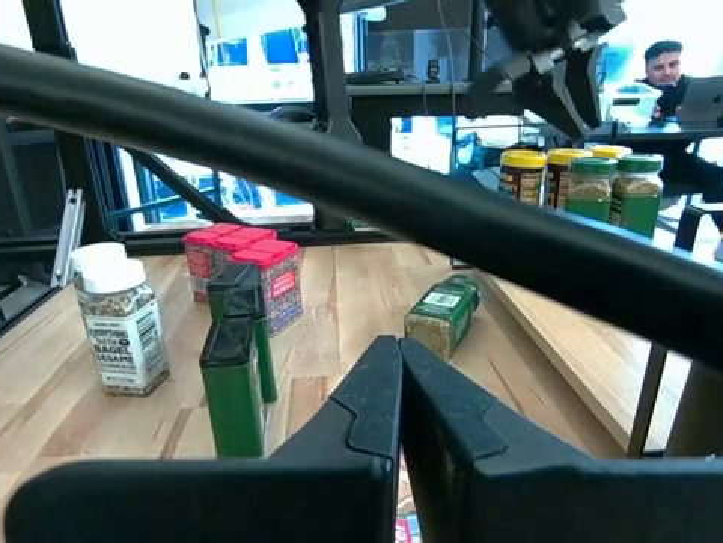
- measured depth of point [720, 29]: 248.2 cm
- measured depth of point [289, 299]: 51.5 cm
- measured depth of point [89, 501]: 3.5 cm
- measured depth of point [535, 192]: 56.6 cm
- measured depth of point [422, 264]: 66.2 cm
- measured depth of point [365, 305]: 54.9 cm
